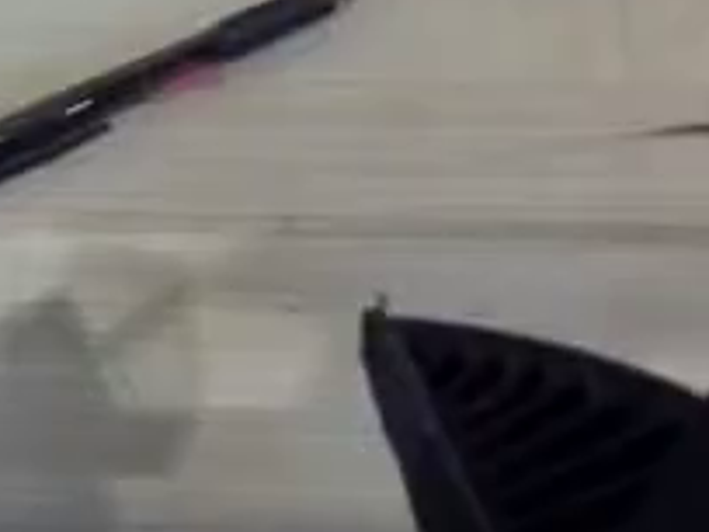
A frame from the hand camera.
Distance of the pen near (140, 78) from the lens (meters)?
Approximately 0.361 m.
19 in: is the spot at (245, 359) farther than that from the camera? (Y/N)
N.
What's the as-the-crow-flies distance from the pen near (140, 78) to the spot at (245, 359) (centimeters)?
Approximately 8.7 cm.
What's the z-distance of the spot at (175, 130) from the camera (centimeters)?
Approximately 37.0 cm.
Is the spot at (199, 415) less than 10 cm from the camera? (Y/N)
N.
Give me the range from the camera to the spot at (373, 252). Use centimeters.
Approximately 37.6 cm.
